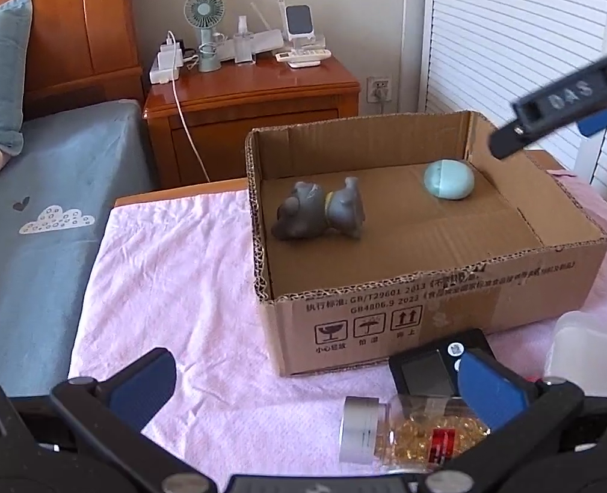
> Report the depth value at the surface at column 163, row 263. Answer in centimetres. Answer in JSON.
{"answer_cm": 39.3}
> Report the depth value at the surface at column 298, row 313. Answer in centimetres. Answer in JSON.
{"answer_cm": 25.3}
> Report the depth value at the surface at column 323, row 201. Answer in centimetres. Answer in JSON.
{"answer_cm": 36.6}
> Report the depth value at the surface at column 203, row 215. Answer in centimetres. Answer in JSON.
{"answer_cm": 44.8}
> Report the depth value at the surface at column 393, row 117. Answer in centimetres. Answer in JSON.
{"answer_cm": 45.2}
> Report the depth value at the surface at column 319, row 366. Answer in centimetres. Answer in JSON.
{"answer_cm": 29.0}
> Need depth of the surface at column 160, row 302 from the camera. Answer in centimetres. Answer in JSON.
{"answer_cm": 35.7}
